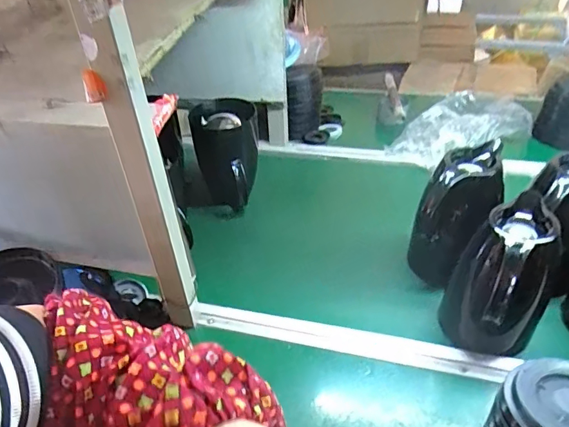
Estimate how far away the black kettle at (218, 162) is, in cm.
92.5
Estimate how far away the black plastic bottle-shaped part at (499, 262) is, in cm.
62.5
